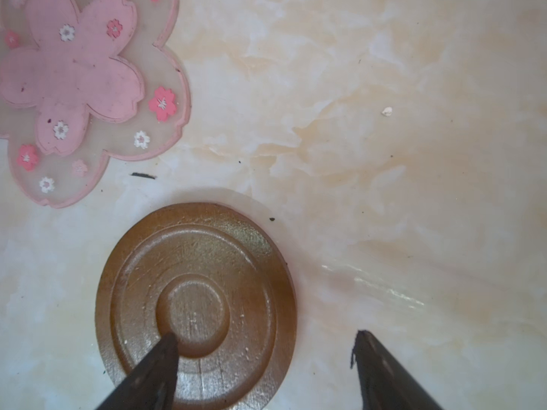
* **depth to the point at x=385, y=308 (cm):** 13.3
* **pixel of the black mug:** Not visible.
